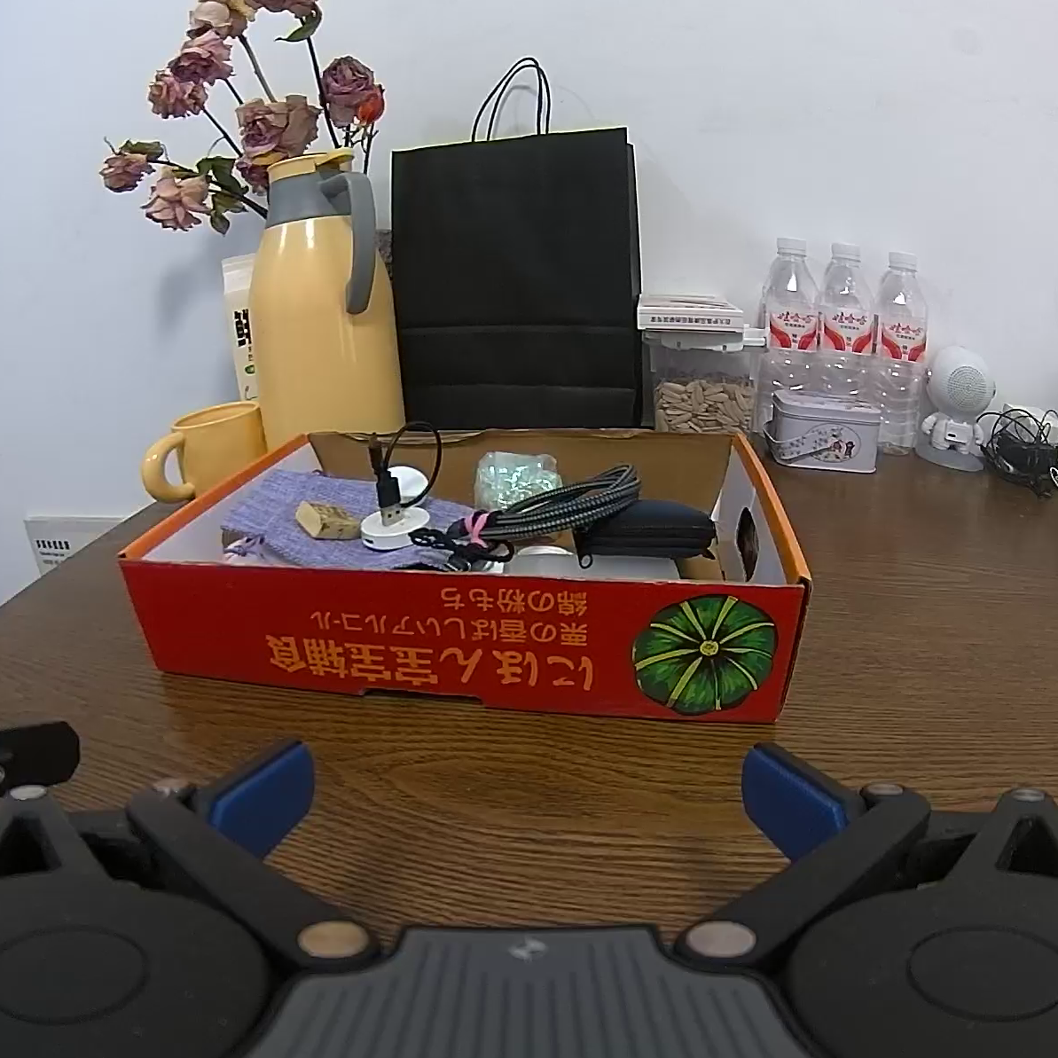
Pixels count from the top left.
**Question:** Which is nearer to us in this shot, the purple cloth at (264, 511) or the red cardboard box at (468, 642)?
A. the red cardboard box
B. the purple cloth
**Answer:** A

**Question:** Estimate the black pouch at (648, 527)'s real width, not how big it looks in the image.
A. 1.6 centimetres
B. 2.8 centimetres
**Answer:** B

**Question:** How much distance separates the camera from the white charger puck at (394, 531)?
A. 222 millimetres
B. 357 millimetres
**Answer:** B

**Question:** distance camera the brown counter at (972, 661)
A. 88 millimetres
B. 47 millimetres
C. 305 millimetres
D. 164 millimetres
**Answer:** C

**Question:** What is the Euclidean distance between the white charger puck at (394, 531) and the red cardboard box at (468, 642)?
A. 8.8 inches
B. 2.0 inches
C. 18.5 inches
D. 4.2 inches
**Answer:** D

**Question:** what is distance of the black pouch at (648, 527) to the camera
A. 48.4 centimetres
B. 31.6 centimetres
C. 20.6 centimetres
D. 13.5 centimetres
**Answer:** B

